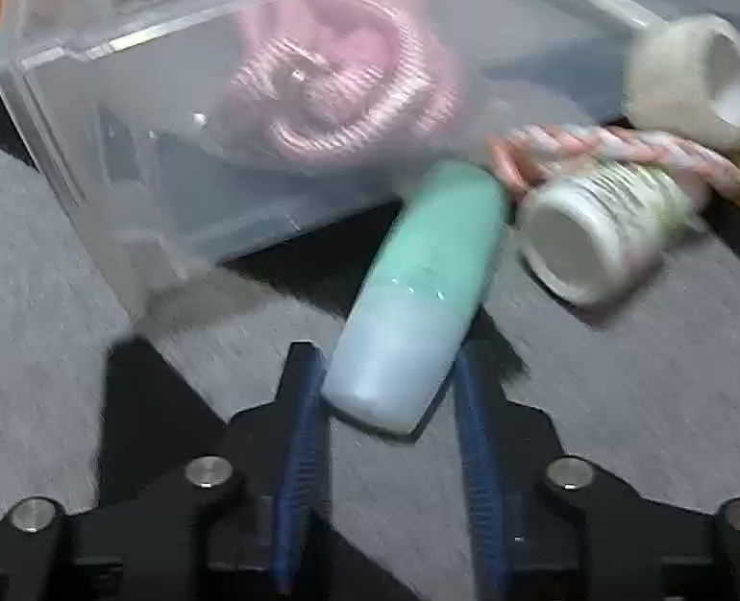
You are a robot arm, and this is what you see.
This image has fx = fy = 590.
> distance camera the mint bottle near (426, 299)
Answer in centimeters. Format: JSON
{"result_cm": 12.3}
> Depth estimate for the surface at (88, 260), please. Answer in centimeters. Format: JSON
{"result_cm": 14.8}
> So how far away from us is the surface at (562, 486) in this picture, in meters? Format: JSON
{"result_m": 0.078}
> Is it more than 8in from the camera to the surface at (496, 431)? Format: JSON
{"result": false}
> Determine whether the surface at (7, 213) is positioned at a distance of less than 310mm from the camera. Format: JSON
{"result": true}
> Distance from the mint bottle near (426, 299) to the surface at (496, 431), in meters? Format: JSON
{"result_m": 0.037}
